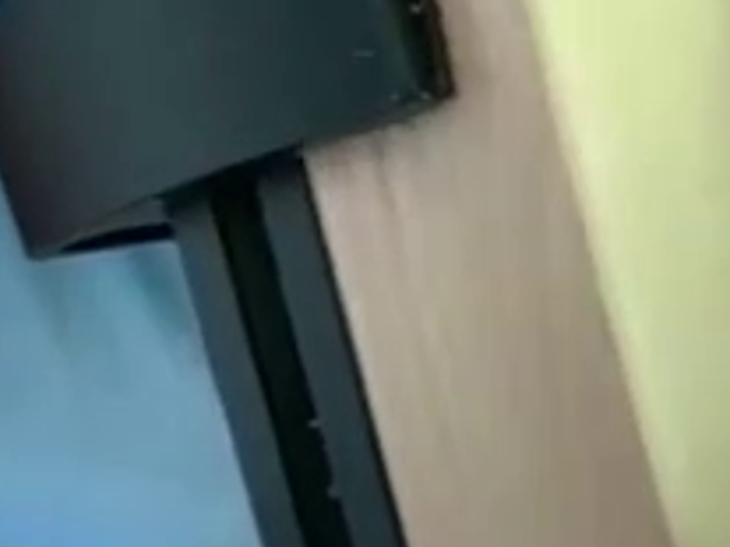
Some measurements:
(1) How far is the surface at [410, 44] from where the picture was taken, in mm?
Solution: 107mm
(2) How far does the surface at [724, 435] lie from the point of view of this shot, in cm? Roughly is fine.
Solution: 9cm
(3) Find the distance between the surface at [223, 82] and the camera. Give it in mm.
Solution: 120mm
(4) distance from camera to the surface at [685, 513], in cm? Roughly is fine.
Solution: 9cm
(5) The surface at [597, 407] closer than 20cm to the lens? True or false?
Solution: true
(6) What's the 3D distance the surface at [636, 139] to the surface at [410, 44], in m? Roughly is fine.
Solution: 0.03m
